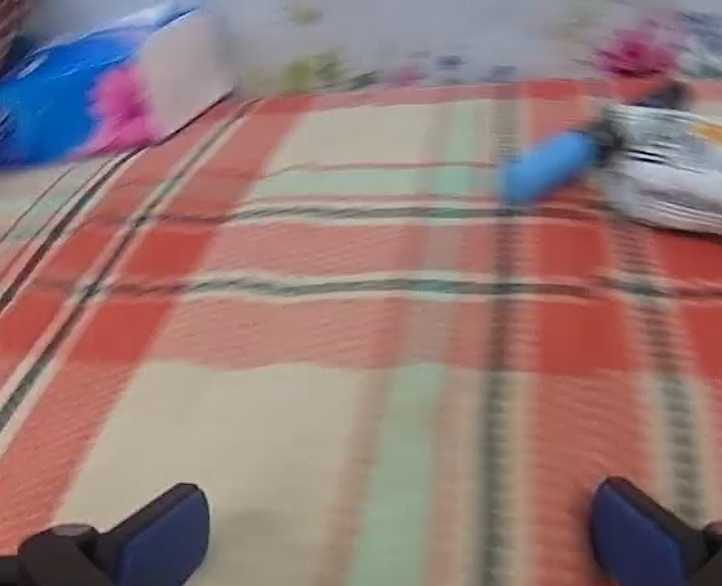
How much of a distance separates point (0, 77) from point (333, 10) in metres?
0.21

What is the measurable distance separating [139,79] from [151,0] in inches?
4.01

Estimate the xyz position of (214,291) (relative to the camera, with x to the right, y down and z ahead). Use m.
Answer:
(-0.051, -0.001, 0.242)

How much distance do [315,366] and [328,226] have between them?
80 millimetres

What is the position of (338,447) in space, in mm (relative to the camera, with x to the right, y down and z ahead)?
(-6, 38, 175)

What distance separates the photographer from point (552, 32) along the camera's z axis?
15.27 inches

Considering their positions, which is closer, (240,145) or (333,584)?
(333,584)

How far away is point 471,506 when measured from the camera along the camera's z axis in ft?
0.51

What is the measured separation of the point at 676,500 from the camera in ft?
0.48

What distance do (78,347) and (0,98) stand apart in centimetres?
22.7

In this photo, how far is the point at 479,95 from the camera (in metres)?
0.36

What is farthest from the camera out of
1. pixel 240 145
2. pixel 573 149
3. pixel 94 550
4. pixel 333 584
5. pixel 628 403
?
pixel 240 145

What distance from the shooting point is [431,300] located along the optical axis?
0.722 ft

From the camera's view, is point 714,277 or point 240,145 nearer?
point 714,277

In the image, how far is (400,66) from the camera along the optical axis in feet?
1.37

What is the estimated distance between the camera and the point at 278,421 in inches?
7.31

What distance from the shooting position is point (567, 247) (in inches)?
9.24

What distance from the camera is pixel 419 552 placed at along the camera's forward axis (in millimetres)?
146

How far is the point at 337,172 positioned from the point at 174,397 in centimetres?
14.2

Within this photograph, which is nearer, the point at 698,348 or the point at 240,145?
the point at 698,348

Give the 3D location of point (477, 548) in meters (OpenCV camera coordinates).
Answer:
(0.025, 0.055, 0.144)

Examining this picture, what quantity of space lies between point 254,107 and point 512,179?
0.19 m

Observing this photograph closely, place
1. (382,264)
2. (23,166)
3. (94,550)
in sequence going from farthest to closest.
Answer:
(23,166), (382,264), (94,550)
